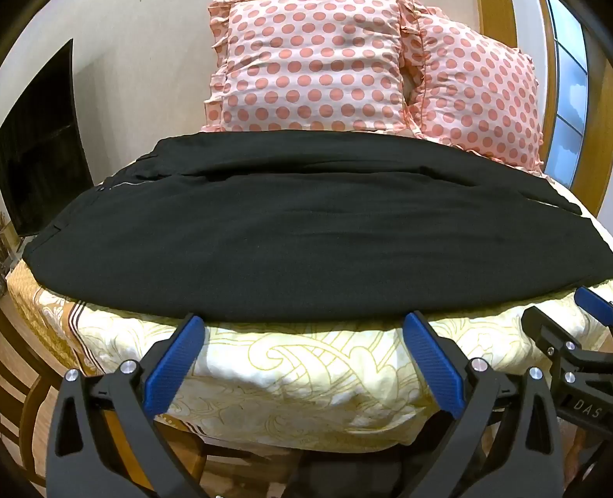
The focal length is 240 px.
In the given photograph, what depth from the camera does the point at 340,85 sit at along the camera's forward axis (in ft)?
1.295

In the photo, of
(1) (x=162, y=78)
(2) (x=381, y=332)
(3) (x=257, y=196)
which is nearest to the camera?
(2) (x=381, y=332)

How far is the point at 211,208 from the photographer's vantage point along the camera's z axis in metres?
0.186

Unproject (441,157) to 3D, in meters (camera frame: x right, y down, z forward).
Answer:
(0.188, -0.127, 0.275)

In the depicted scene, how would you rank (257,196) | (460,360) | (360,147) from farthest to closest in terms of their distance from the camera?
1. (360,147)
2. (257,196)
3. (460,360)

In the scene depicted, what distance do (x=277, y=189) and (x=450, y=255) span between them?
0.156 metres

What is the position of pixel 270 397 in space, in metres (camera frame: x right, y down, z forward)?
(-0.017, 0.068, 0.093)

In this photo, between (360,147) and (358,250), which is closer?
(358,250)

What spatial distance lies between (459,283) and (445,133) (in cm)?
45.8

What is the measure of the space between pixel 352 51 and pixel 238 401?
0.570m

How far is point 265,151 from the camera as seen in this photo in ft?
0.897

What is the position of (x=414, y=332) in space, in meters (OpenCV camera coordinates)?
(0.049, 0.037, 0.095)

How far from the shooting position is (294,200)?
19.8cm

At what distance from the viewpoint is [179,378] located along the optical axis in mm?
74

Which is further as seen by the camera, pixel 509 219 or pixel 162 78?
pixel 162 78

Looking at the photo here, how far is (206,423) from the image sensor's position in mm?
111

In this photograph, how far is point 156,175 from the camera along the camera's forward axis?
0.266 meters

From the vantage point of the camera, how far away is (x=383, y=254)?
143 millimetres

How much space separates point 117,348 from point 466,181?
0.375 metres

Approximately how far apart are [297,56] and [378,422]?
1.834ft

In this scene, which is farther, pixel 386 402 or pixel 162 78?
pixel 162 78

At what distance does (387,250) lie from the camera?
5.74 inches

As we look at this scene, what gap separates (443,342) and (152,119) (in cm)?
82.9
